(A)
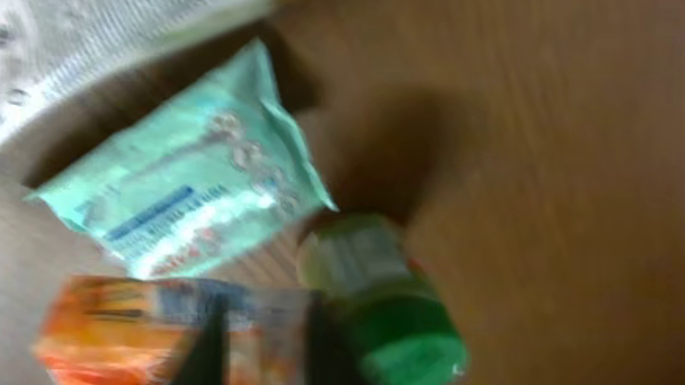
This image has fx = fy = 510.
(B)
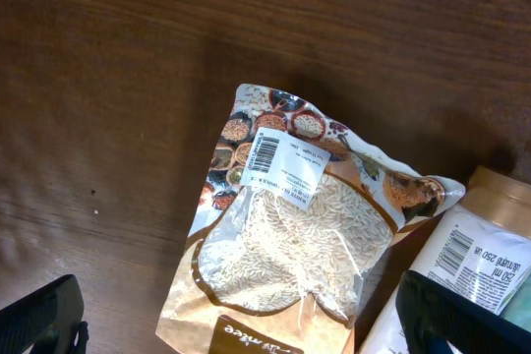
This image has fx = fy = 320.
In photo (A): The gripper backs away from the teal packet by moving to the right.
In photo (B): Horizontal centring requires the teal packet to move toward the left.
